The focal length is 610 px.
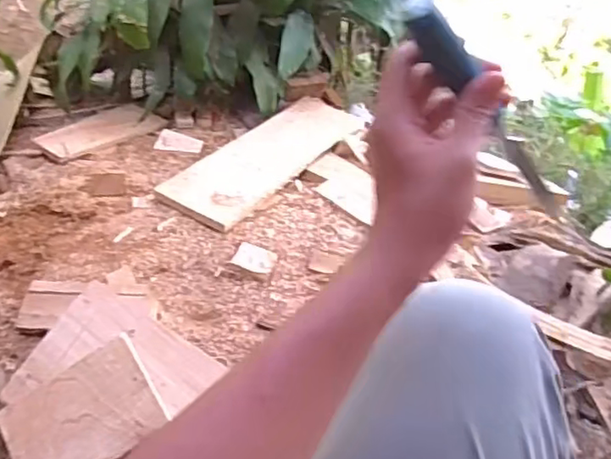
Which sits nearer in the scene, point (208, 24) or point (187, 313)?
point (187, 313)

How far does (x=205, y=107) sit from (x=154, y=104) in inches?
7.65

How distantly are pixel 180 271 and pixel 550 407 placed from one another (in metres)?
0.75

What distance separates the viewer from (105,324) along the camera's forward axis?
878mm

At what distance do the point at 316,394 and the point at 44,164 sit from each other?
1.18m

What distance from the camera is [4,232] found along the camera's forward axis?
110.6 centimetres

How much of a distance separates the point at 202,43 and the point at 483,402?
45.64 inches

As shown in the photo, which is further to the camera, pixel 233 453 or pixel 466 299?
pixel 466 299

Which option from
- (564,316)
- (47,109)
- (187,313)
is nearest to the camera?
(187,313)

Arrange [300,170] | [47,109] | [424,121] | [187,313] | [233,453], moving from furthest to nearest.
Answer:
[47,109] > [300,170] > [187,313] > [424,121] > [233,453]

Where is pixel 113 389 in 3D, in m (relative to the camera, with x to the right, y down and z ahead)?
(-0.257, 0.210, 0.824)

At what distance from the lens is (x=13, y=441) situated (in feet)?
2.66

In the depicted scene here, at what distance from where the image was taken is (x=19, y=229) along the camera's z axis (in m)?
1.12

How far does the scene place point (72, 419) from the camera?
2.681 ft

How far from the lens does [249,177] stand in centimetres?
129.9

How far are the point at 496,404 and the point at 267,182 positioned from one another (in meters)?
0.92

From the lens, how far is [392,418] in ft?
1.41

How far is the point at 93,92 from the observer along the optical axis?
1.57 meters

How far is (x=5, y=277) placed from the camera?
102.9 cm

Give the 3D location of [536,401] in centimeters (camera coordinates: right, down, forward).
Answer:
(15.6, 11.6, 44.8)

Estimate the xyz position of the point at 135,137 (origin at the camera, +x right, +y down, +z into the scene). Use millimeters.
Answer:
(-422, -226, 1467)

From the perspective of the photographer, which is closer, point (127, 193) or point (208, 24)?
point (127, 193)

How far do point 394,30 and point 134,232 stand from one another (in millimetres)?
838
